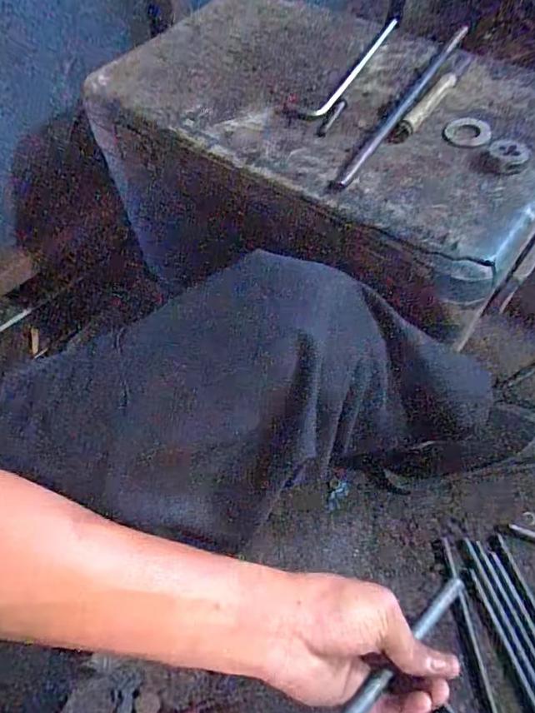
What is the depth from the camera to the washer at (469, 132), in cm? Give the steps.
Opposite edges: (442, 132), (491, 132)
Physical span across the line of sight ~ 4.8 cm
Apparent span = 491 - 442 = 49 px
Focal length ~ 490 px
Distance from the camera = focal length * physical span / apparent span = 490 * 4.8 / 49 = 48.0 cm
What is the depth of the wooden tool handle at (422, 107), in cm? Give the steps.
Opposite edges: (455, 74), (392, 142)
Physical span across the line of sight ~ 9.0 cm
Apparent span = sqrt((455 - 392)**2 + (142 - 74)**2) = 93 px
Distance from the camera = focal length * physical span / apparent span = 490 * 9.0 / 93 = 47.4 cm
